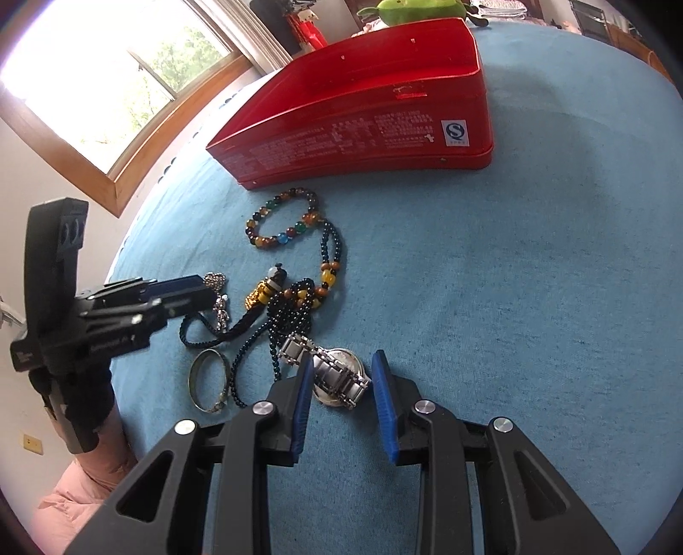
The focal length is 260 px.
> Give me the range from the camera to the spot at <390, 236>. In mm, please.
It's roughly 152 millimetres from the lens.
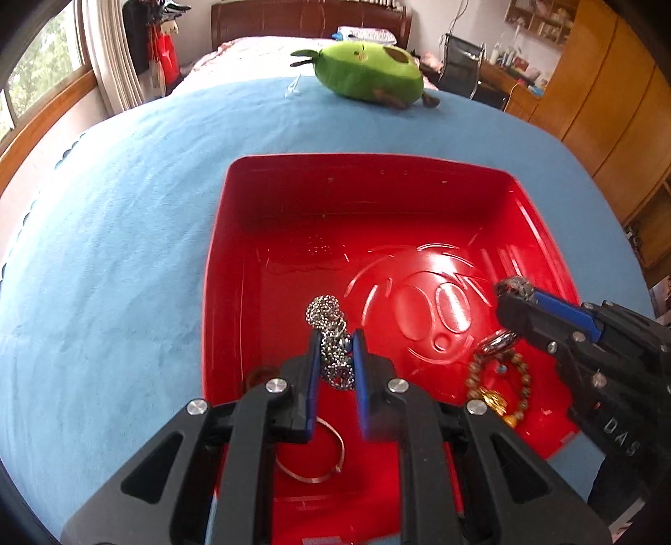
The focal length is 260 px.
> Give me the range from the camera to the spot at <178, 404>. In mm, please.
It's roughly 137 millimetres from the lens.
